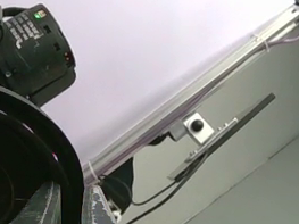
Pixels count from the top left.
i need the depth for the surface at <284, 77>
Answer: around 3.114 m
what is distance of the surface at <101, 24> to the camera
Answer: around 0.739 m
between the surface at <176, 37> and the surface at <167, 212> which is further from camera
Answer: the surface at <167, 212>
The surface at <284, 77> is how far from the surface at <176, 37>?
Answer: around 2.455 m
